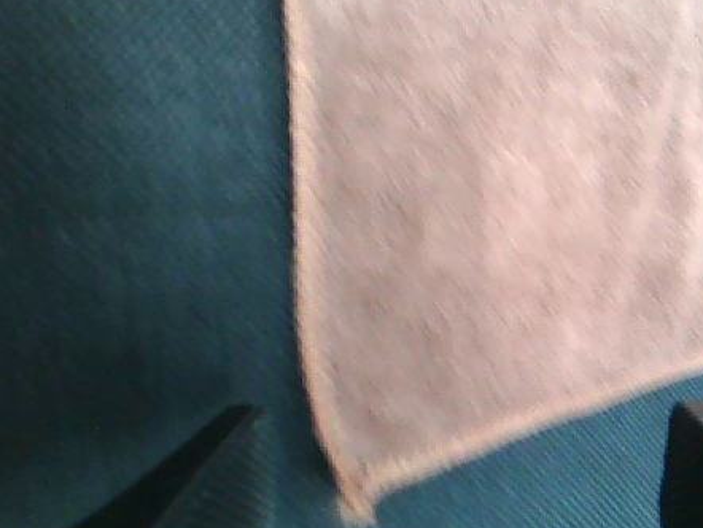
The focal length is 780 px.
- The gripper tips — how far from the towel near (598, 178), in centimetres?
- 10.0 centimetres.
